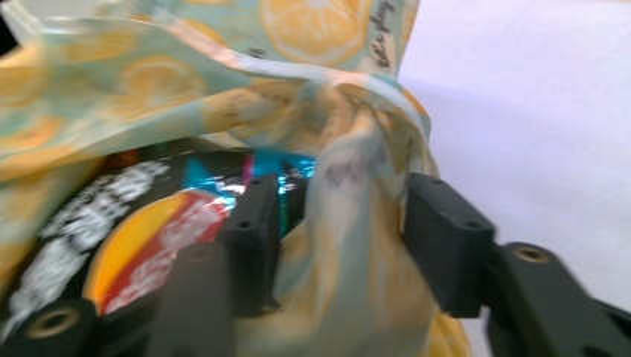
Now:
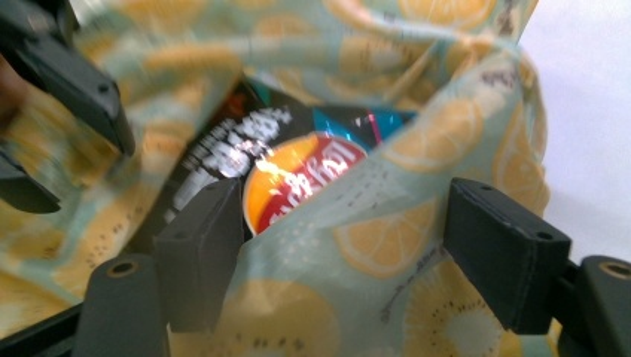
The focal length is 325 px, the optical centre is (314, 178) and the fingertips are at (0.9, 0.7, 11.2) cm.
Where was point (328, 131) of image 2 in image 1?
[197, 187]
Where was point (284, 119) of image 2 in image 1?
[159, 172]
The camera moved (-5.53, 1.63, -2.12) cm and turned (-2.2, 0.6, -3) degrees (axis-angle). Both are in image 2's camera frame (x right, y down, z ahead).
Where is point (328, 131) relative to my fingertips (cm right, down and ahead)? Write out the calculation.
In image 1: (197, 187)
Lens distortion: small
Without the rotation = (197, 187) rotated by (2.2, -0.6, 3) degrees = (193, 168)
Parallax in x = 193 − 328 = -135 px
Pixels from centre = 193 − 314 = -121 px
Depth = (focal length × move right − pixels from centre × move ahead) ÷ parallax = (325 × (-5.53) − (-121) × (-2.12)) ÷ (-135) = (-1797.25 − 256.52) ÷ (-135) = -2053.77 ÷ (-135) = 15.2 cm
Right of the camera = (x − centre x) × depth ÷ focal length = (328 − 314) × 15.2 ÷ 325 = 0.7 cm
Down from the camera = (y − centre y) × depth ÷ focal length = (131 − 178) × 15.2 ÷ 325 = -2.2 cm
From the fingertips = (right, down, depth) − fingertips = (0.7, -2.2, 15.2) − (0.9, 0.7, 11.2) = (-0.2, -2.9, 4.0) cm
Would closing now pinch that exact spot? no
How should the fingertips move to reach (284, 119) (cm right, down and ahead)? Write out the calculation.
In image 1: (159, 172)
Lens distortion: small
Without the rotation = (159, 172) rotated by (2.2, -0.6, 3) degrees = (155, 151)
Parallax in x = 155 − 284 = -129 px
Pixels from centre = 155 − 314 = -159 px
Depth = (focal length × move right − pixels from centre × move ahead) ÷ parallax = (325 × (-5.53) − (-159) × (-2.12)) ÷ (-129) = (-1797.25 − 337.08) ÷ (-129) = -2134.33 ÷ (-129) = 16.5 cm
Right of the camera = (x − centre x) × depth ÷ focal length = (284 − 314) × 16.5 ÷ 325 = -1.5 cm
Down from the camera = (y − centre y) × depth ÷ focal length = (119 − 178) × 16.5 ÷ 325 = -3.0 cm
From the fingertips = (right, down, depth) − fingertips = (-1.5, -3.0, 16.5) − (0.9, 0.7, 11.2) = (-2.4, -3.7, 5.3) cm
Would closing now pinch that exact spot? no
